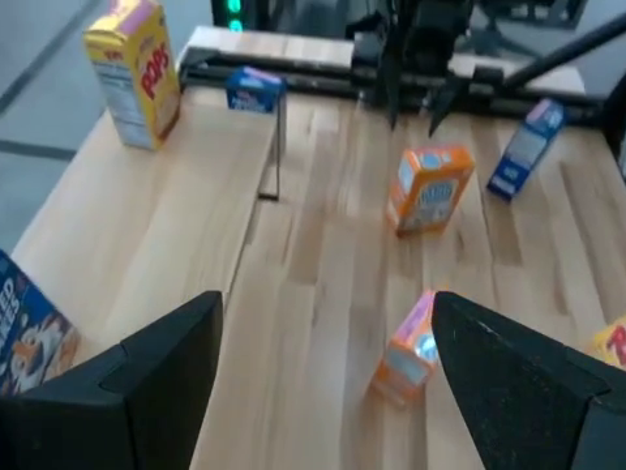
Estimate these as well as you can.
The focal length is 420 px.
the camera and the point at (11,263) more than 50 cm apart?
Options: Yes | No
=> No
Checking: how far is the point at (260,184) from my camera right now?
Options: 42.8 cm | 66.5 cm
=> 42.8 cm
Compute the depth of the point at (453,252) in camera coordinates.
Options: 100.8 cm | 56.8 cm
=> 56.8 cm
